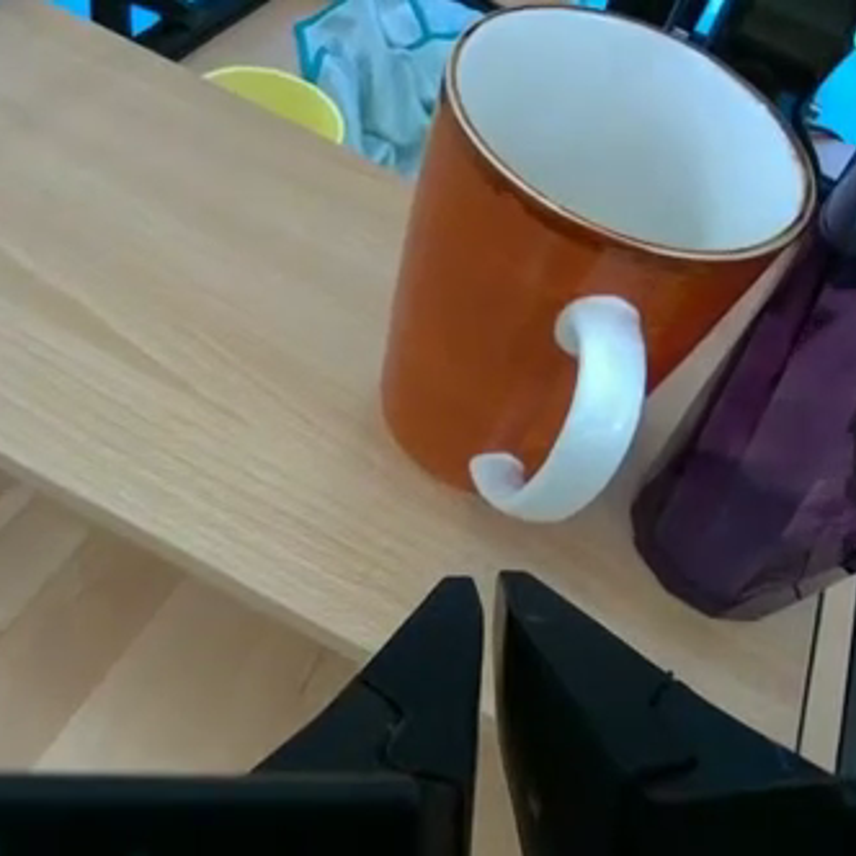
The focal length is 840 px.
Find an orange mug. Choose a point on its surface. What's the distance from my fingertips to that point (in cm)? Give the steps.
Where the fingertips would meet: pixel (484, 618), depth: about 11.0 cm
Orange mug: pixel (614, 202), depth: about 22.8 cm
Ahead = object depth - fingertip depth = 22.8 - 11.0 = 11.8 cm
Right of the fingertips: about 4.7 cm
Down from the fingertips: about -9.3 cm
Straight-line distance = sqrt(ahead^2 + right^2 + down^2) = sqrt(11.8^2 + 4.7^2 + (-9.3)^2) = 15.7 cm
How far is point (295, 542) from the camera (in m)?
0.251
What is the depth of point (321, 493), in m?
0.262
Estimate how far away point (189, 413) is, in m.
0.267
